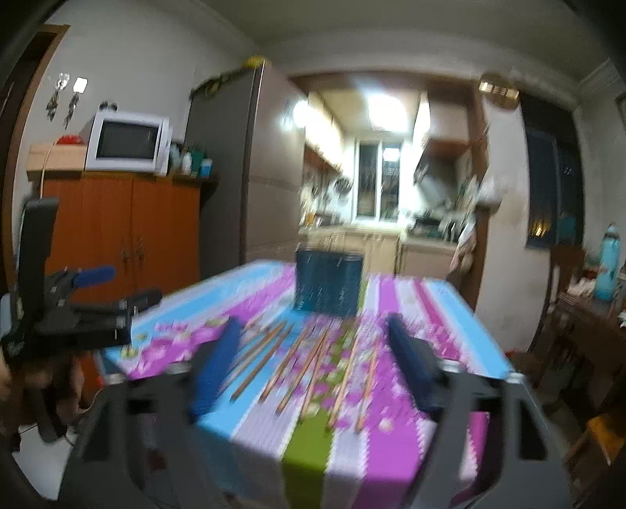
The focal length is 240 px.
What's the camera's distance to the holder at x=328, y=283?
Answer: 49.4 centimetres
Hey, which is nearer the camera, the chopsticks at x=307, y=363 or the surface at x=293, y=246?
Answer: the chopsticks at x=307, y=363
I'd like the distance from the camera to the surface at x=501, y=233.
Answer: 126.4 centimetres
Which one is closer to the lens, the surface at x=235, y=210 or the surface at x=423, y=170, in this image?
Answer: the surface at x=235, y=210
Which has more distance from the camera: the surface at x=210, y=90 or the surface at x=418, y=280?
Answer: the surface at x=210, y=90
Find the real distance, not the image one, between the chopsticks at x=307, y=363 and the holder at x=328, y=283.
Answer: 19.2 centimetres
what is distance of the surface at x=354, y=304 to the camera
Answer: 50.2 centimetres
